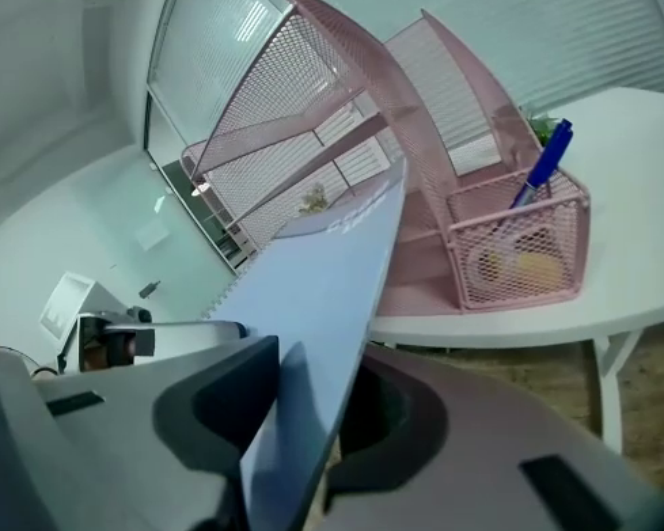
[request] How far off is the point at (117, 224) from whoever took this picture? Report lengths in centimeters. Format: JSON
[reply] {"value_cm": 128.5}
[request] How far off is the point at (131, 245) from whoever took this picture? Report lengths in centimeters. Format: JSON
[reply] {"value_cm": 137.8}
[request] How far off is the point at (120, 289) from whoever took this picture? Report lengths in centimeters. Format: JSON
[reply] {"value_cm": 128.3}
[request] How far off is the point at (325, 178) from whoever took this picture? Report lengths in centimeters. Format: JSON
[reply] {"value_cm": 81.8}
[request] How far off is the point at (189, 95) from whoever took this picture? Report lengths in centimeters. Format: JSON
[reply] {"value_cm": 79.7}
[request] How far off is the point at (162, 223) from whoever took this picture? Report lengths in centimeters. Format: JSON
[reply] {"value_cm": 160.8}
